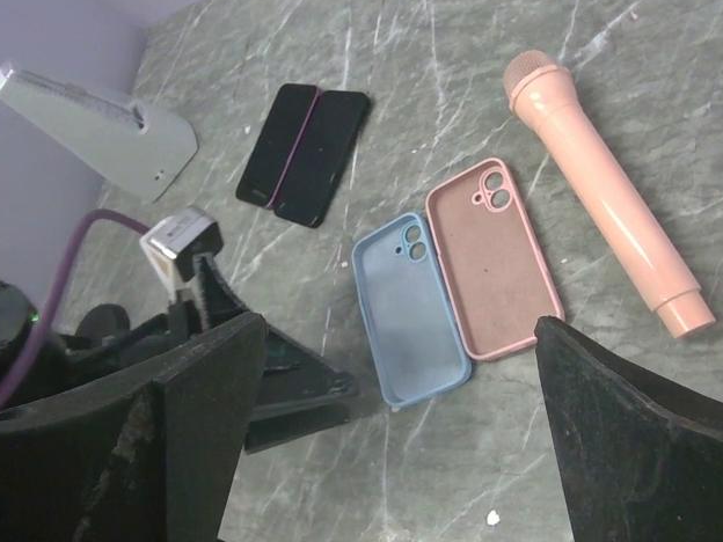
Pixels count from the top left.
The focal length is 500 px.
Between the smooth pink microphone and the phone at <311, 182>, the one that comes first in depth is the smooth pink microphone.
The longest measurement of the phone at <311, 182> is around 5.8 inches.
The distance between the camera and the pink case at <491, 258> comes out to 15.2 inches.
